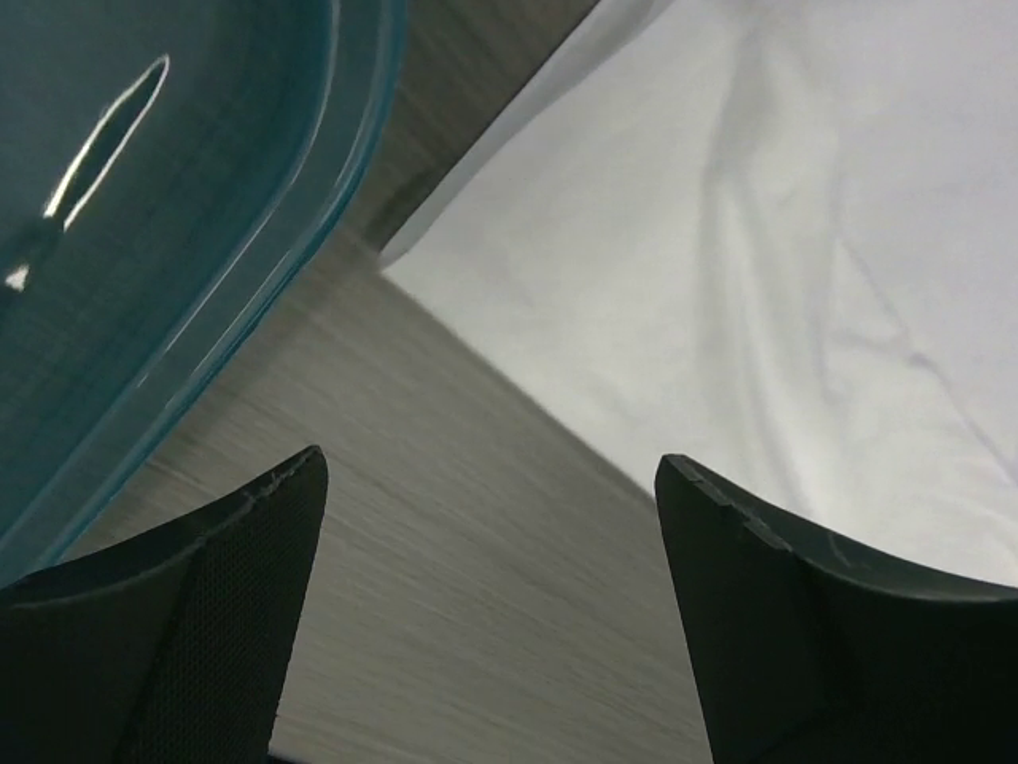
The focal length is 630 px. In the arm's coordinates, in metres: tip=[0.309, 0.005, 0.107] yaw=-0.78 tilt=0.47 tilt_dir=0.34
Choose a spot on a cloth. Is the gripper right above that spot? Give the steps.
Cloth: at (737, 258)
Going straight down, the gripper lands at: (444, 325)
Error right in the image ~ 0.113 m
Error up in the image ~ 0.021 m
Image right, in the arm's axes = (cos(yaw), sin(yaw)) = (cos(-0.78), sin(-0.78)) = (0.711, -0.703)
Image up, in the arm's axes = (-sin(yaw), cos(yaw)) = (0.703, 0.711)
Move = error right * image right + error up * image up = 0.113 * (0.711, -0.703) + 0.021 * (0.703, 0.711) = (0.095, -0.065) m
Goal = tip + move = (0.309, 0.005) + (0.095, -0.065) = (0.404, -0.060) m
Length of the move = sqrt(0.095**2 + (-0.065)**2) = 0.115 m
Lined up (within 0.02 m)? 0.115 >= 0.02, so no
